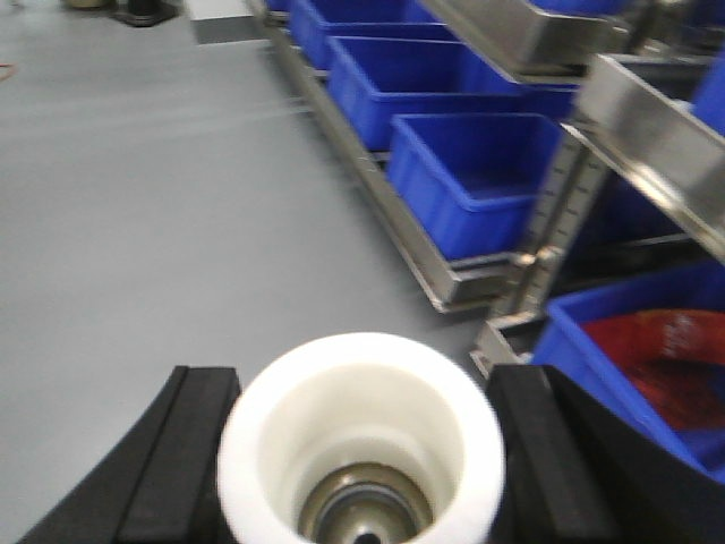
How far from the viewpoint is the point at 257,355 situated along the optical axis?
4.617ft

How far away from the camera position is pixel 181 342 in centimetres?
141.3

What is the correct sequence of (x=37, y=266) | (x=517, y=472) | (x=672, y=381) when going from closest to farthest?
1. (x=517, y=472)
2. (x=672, y=381)
3. (x=37, y=266)

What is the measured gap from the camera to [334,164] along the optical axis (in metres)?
1.95

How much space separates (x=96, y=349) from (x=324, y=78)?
98.5 centimetres

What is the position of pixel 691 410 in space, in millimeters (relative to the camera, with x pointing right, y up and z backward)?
(524, -251, -904)

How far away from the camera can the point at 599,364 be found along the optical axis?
881 millimetres

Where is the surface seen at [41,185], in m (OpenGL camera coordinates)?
(-1.001, 0.214, -1.771)

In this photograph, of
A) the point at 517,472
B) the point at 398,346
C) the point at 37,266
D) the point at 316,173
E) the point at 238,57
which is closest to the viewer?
the point at 517,472

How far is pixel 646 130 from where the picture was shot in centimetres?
73.2

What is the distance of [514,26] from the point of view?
874 mm

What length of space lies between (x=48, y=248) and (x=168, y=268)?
34.5 cm

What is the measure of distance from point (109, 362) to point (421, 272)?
780mm

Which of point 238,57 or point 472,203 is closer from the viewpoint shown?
point 472,203

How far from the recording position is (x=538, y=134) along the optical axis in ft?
4.88

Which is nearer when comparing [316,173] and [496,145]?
[496,145]

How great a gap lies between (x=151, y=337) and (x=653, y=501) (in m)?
1.47

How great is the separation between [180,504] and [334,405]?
0.04 metres

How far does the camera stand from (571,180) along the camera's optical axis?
99.5cm

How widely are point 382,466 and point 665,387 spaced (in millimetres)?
923

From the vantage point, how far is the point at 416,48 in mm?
1658

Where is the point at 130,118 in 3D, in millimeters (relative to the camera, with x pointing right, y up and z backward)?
(-839, 492, -2053)

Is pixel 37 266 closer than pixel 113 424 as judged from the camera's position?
No
